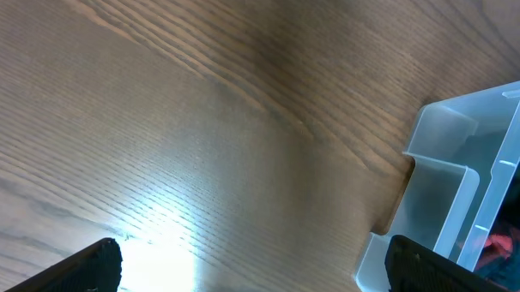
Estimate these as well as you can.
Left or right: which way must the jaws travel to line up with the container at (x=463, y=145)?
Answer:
right
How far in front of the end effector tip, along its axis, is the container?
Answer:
0.227 metres
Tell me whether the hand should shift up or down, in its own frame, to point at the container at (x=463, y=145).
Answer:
down
